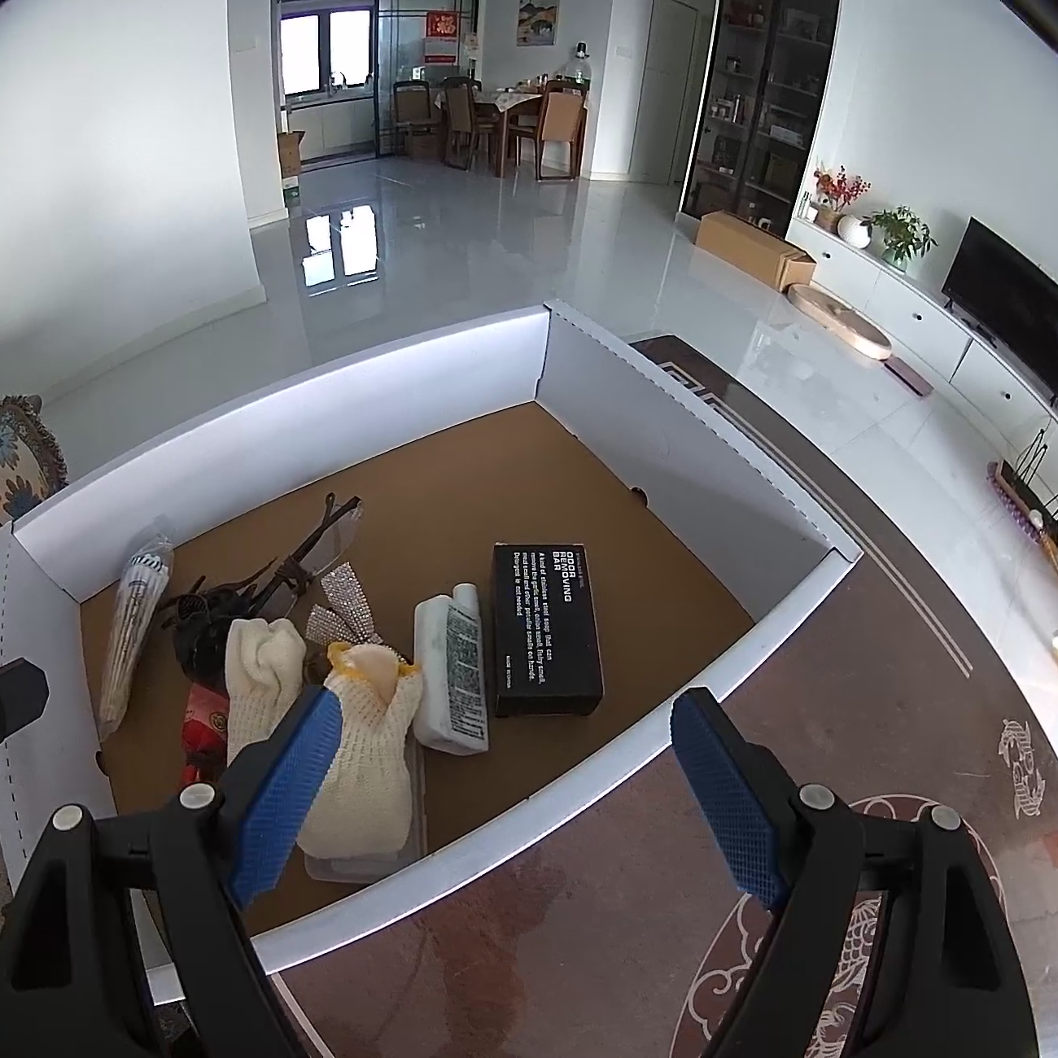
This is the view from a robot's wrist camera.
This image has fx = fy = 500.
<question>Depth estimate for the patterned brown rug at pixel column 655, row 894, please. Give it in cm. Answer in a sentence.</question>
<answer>From the viewpoint of this photo, the patterned brown rug at pixel column 655, row 894 is 21.5cm away.</answer>
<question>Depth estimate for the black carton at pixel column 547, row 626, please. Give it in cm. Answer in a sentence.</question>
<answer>From the viewpoint of this photo, the black carton at pixel column 547, row 626 is 27.2cm away.</answer>
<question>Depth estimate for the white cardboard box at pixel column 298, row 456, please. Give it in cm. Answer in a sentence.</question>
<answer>From the viewpoint of this photo, the white cardboard box at pixel column 298, row 456 is 35.1cm away.</answer>
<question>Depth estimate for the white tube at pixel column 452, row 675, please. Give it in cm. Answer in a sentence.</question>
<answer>From the viewpoint of this photo, the white tube at pixel column 452, row 675 is 25.1cm away.</answer>
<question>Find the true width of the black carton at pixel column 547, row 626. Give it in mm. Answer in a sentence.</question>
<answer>The span of the black carton at pixel column 547, row 626 from edge to edge is 58mm.</answer>
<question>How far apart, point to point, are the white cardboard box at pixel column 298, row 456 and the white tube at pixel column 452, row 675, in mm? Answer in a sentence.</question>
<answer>Going straight from the white cardboard box at pixel column 298, row 456 to the white tube at pixel column 452, row 675 covers 213mm.</answer>
